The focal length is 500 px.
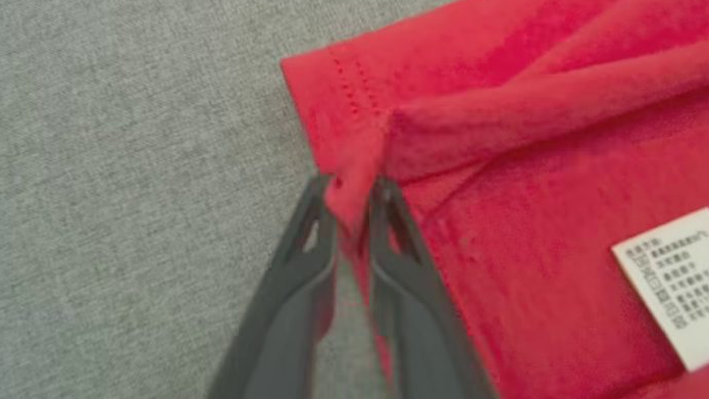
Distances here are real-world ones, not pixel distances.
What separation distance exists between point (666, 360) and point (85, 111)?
165 millimetres

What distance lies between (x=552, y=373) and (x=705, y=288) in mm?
42

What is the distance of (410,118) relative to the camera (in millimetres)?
123

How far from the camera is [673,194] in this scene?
131 millimetres

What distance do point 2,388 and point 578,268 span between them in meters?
0.150

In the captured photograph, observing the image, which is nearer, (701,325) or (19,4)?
(701,325)

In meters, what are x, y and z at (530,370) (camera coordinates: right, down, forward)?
(0.043, 0.041, 0.124)

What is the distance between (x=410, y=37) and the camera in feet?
0.425

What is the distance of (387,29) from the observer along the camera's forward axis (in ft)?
0.428

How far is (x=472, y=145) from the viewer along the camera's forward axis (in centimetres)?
12.7

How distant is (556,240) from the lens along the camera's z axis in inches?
5.12

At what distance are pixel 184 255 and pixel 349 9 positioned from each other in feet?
0.273

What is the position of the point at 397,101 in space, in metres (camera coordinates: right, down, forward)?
(0.011, -0.026, 0.128)

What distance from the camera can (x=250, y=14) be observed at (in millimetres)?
142

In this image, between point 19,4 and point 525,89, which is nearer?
point 525,89

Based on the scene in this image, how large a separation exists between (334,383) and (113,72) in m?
0.106

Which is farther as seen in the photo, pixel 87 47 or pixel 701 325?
pixel 87 47

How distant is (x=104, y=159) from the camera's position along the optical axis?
13.4 centimetres

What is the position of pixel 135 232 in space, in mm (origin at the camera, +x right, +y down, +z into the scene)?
(-58, 9, 130)

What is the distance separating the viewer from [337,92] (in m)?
0.127

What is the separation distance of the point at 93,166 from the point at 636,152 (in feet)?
0.483
